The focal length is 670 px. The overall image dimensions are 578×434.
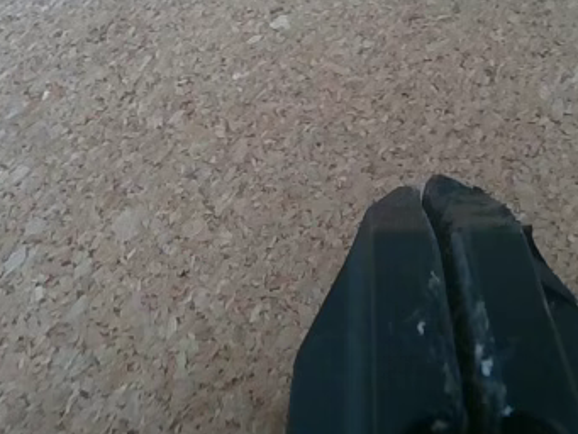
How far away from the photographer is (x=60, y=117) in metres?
0.131

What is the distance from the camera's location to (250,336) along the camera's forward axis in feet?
0.325

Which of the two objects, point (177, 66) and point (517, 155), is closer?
point (517, 155)

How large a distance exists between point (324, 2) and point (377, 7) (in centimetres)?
1.1

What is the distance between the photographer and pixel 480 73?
0.398ft

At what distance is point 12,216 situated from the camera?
118mm

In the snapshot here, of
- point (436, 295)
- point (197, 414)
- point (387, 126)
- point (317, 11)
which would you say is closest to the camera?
point (436, 295)

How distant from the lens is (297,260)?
105mm

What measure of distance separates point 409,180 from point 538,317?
0.156 feet

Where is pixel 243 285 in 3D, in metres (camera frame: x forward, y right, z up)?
(0.104, -0.007, -0.010)

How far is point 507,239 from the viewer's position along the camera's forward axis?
76mm

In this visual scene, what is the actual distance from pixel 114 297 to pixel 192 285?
1.2 centimetres

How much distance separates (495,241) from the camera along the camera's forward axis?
0.248 feet

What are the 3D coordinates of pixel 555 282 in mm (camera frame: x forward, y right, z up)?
(75, 30, -8)

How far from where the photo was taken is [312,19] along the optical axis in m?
0.137

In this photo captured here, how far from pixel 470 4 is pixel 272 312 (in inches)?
3.04

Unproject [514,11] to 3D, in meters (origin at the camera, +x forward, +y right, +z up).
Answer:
(0.130, 0.046, 0.042)

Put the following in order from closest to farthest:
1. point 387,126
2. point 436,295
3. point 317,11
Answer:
1. point 436,295
2. point 387,126
3. point 317,11

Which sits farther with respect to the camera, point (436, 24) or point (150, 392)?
point (436, 24)

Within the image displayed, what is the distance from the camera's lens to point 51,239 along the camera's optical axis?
114 millimetres

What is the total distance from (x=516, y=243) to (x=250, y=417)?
0.042m

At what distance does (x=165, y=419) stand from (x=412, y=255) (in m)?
0.042

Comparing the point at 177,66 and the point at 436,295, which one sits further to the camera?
the point at 177,66
